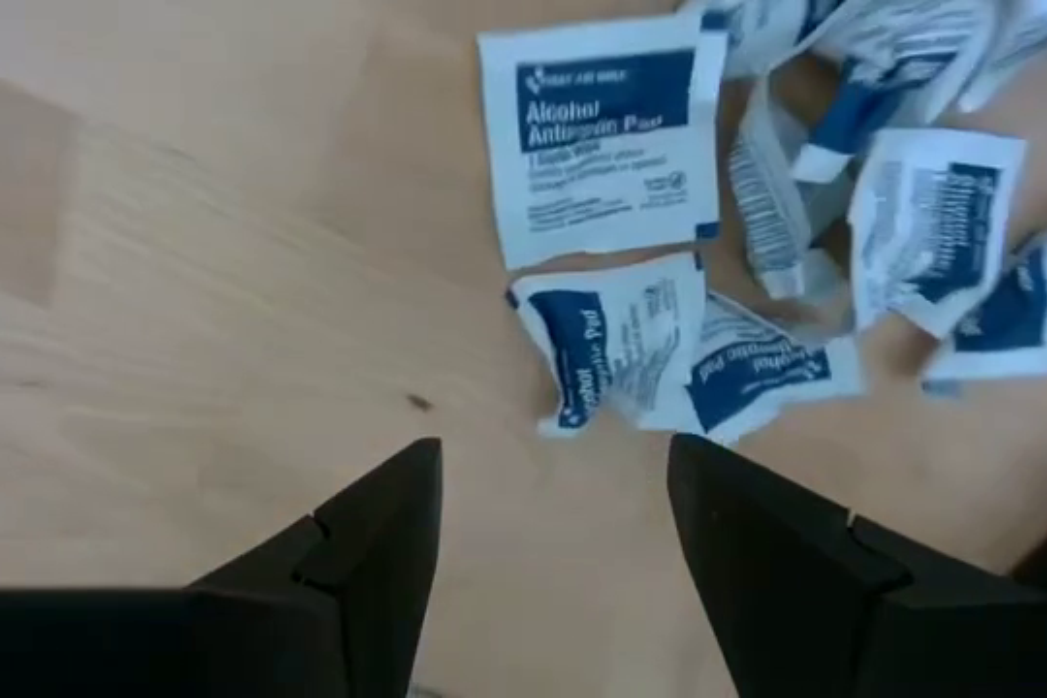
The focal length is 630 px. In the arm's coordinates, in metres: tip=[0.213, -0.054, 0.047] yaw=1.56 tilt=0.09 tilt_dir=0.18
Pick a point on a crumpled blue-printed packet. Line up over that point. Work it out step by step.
Crumpled blue-printed packet: at (603, 340)
Where the gripper would land: (537, 354)
Offset right in the image: about 0.015 m
Offset up in the image: about 0.005 m
Image right, in the arm's axes = (cos(yaw), sin(yaw)) = (cos(1.56), sin(1.56)) = (0.011, 1.000)
Image up, in the arm's axes = (-sin(yaw), cos(yaw)) = (-1.000, 0.011)
Move = offset right * image right + offset up * image up = 0.015 * (0.011, 1.000) + 0.005 * (-1.000, 0.011) = (-0.005, 0.015) m
Goal = tip + move = (0.213, -0.054) + (-0.005, 0.015) = (0.208, -0.039) m
Length of the move = sqrt((-0.005)^2 + 0.015^2) = 0.016 m
Lined up already (within 0.02 m)? 0.016 < 0.02, so yes
